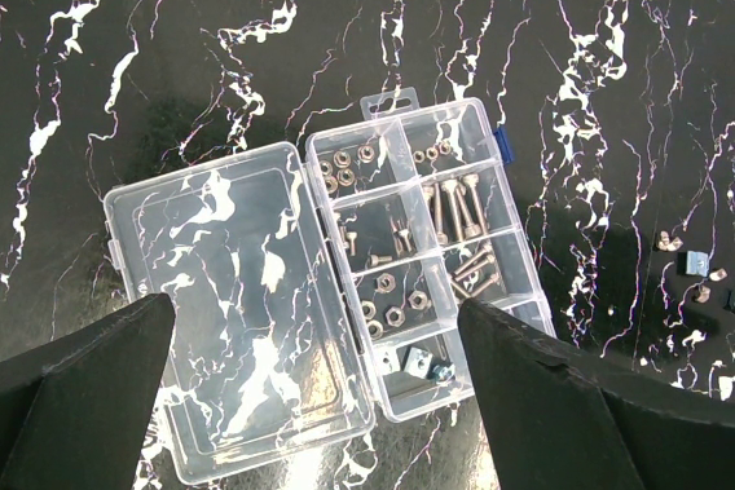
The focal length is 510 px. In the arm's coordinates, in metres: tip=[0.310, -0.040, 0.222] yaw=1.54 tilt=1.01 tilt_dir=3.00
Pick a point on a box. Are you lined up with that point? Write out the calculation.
Box: pixel (278, 370)
Going straight down, the gripper lands at: (264, 314)
Offset right in the image ≈ 0.011 m
Offset up in the image ≈ -0.039 m
Image right, in the arm's axes = (cos(yaw), sin(yaw)) = (cos(1.54), sin(1.54)) = (0.031, 1.000)
Image up, in the arm's axes = (-sin(yaw), cos(yaw)) = (-1.000, 0.031)
Move = offset right × image right + offset up × image up = 0.011 × (0.031, 1.000) + (-0.039) × (-1.000, 0.031) = (0.039, 0.010) m
New position = tip + move = (0.310, -0.040) + (0.039, 0.010) = (0.349, -0.030) m
Length of the move = √(0.039² + 0.010²) = 0.040 m
Lined up (within 0.02 m)? 0.040 ≥ 0.02, so no
